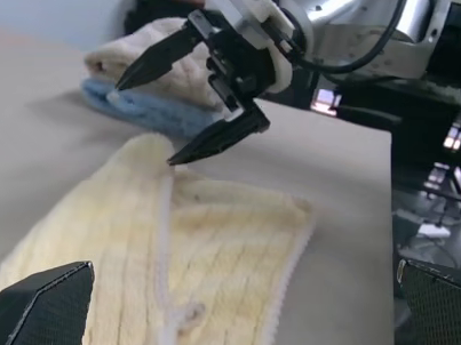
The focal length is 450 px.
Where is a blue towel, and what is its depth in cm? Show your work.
Pixel: (166, 115)
Opposite edges: (142, 125), (151, 95)
Size in pixels = √((151 − 142)² + (125 − 95)²) = 31 px
True size ≈ 3.4 cm
Distance from the camera = focal length × true size / size in pixels = 450 × 3.4 / 31 = 49.4 cm
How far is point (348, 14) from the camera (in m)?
0.334
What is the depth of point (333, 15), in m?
0.331
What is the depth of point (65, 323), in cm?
8.6
